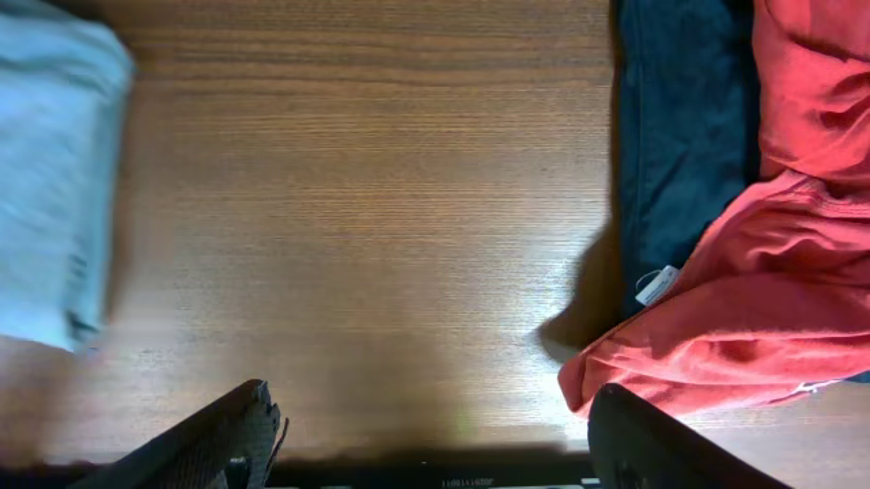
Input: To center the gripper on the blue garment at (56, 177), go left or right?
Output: Left
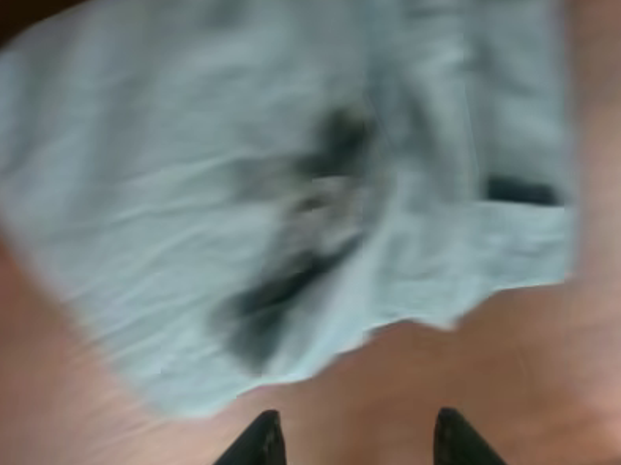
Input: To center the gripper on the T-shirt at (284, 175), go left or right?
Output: Left
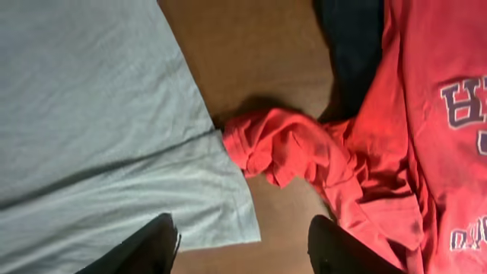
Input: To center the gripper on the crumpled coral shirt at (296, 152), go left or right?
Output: Right
